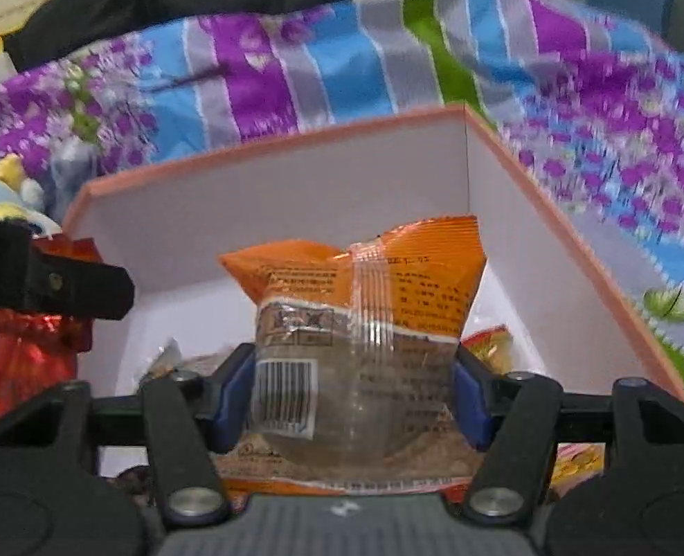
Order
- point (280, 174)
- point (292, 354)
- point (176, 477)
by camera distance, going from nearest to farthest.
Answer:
point (176, 477) → point (292, 354) → point (280, 174)

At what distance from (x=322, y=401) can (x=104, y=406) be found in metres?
0.055

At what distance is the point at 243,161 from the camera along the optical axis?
1.247 ft

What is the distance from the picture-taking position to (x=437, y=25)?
0.615 m

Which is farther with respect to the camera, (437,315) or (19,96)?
(19,96)

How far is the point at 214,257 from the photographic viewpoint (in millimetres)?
429

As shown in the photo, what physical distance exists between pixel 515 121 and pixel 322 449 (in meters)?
0.539

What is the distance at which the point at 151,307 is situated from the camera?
43.1 centimetres

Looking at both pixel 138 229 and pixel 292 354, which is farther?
pixel 138 229

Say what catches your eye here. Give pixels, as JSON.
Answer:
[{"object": "orange-and-clear plastic snack bag", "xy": [361, 329]}]

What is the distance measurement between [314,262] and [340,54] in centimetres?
52.1

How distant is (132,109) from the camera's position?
57.0 centimetres

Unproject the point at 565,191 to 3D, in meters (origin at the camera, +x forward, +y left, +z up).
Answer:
(0.451, -0.213, 0.079)

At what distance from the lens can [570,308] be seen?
25.8cm

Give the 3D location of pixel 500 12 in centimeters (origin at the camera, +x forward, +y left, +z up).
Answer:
(62.1, -22.1, 36.3)

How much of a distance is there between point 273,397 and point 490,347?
0.792 feet

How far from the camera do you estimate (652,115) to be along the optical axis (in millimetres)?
508

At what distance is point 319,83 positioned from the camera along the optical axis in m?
0.595
